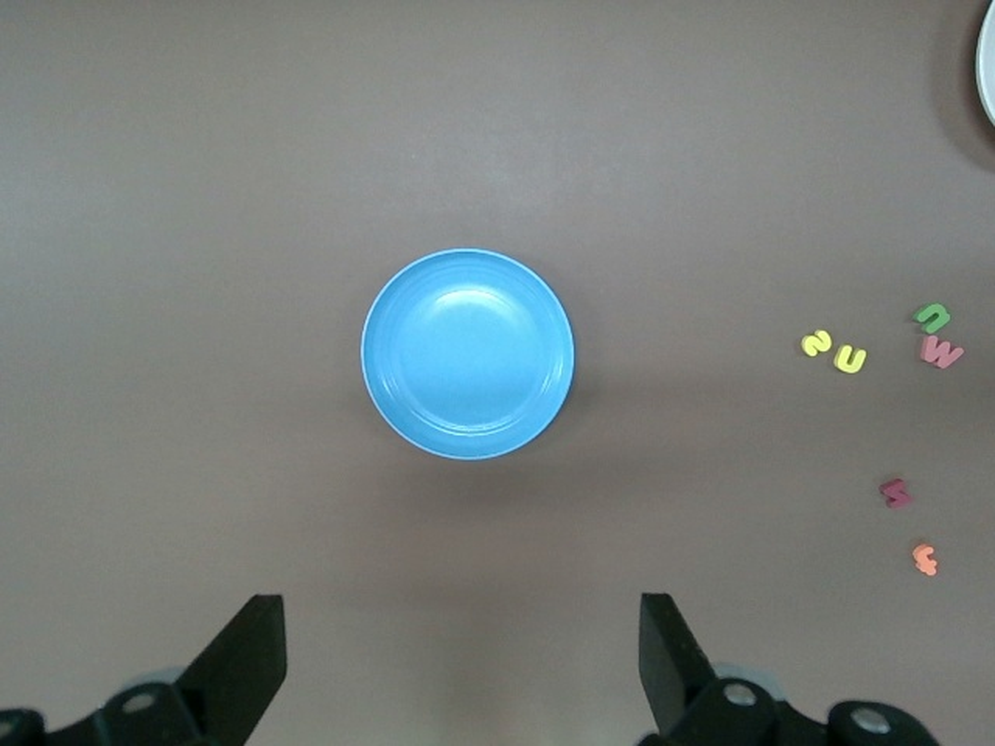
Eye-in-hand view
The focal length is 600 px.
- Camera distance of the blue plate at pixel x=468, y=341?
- That's 0.571 m.
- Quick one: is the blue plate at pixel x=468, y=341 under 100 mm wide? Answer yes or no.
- No
